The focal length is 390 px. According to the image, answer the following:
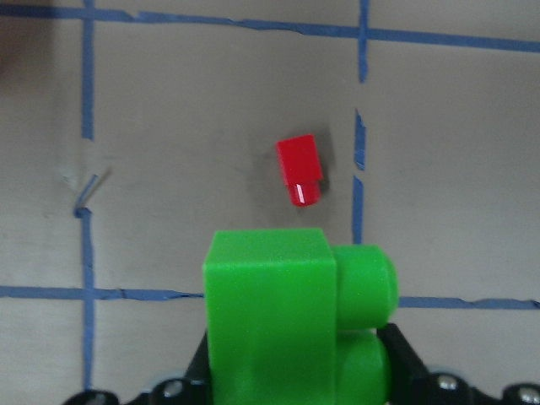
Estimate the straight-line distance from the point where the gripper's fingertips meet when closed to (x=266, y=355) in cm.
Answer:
4.8

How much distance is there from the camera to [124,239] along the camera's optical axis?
34.7 cm

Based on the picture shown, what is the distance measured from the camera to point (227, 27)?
1.113 ft

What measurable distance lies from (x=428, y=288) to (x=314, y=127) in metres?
0.18

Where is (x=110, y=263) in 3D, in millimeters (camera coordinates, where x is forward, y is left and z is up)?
(348, 147, -57)

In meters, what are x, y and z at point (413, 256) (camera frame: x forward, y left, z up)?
(0.360, -0.127, -0.052)

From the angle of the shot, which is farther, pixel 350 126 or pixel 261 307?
pixel 350 126

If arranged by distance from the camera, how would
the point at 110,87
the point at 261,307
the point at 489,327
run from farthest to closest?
1. the point at 489,327
2. the point at 110,87
3. the point at 261,307

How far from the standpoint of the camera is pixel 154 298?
0.35 meters

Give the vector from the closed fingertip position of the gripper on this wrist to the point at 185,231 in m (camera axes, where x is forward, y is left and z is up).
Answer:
(0.190, 0.091, 0.032)

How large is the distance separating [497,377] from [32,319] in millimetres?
435

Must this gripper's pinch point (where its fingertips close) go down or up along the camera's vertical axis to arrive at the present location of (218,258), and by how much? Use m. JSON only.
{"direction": "up", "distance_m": 0.043}

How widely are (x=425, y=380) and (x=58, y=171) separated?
13.26 inches

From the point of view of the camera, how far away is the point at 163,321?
35.3cm

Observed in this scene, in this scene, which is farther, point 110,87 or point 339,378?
point 110,87

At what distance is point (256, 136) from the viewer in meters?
0.35

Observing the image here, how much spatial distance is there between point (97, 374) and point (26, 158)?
203mm

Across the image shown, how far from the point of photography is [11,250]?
1.127 feet

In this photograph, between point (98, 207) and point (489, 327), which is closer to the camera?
point (98, 207)

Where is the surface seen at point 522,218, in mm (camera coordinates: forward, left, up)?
(362, -231, -18)

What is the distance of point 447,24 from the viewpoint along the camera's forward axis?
349 mm

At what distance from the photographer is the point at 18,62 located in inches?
13.12

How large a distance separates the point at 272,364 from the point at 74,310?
298mm

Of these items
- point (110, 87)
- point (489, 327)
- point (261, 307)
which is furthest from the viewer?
point (489, 327)

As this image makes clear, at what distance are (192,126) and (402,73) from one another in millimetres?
192

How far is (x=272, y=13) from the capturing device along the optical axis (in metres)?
0.34

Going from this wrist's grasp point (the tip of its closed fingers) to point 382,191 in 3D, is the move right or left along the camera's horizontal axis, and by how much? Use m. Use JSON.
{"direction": "right", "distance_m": 0.087}
